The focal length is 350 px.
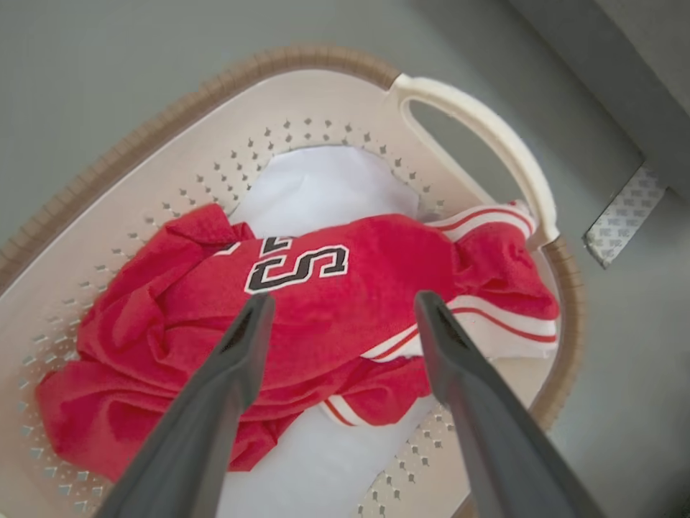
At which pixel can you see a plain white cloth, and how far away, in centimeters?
(322, 187), 26.9 centimeters

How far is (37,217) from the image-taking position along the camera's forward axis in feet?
0.491

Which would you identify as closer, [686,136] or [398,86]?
[398,86]

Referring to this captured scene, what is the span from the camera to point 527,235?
0.569 feet

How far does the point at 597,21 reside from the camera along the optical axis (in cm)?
27.7

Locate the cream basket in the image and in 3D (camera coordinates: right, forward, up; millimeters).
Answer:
[472,123], at (61, 170, 64)

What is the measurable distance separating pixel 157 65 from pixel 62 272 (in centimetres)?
24.6

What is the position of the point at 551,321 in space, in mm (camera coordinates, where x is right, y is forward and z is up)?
(91, 153, -27)

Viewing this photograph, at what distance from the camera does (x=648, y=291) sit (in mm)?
366

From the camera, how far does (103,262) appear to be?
0.197 meters

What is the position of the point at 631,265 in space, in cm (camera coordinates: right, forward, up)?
(30.1, 36.7, -0.7)

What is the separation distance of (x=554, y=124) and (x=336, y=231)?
11.46 inches

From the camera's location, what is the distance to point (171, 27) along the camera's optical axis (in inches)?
13.21

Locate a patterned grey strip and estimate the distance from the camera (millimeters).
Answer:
(619, 223), 371 millimeters

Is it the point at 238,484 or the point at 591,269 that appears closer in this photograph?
the point at 238,484

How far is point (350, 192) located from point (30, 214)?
0.284 meters

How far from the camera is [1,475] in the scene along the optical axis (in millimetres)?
153

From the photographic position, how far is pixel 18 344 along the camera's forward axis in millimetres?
174

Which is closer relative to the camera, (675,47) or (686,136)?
(675,47)

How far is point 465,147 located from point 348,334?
248mm
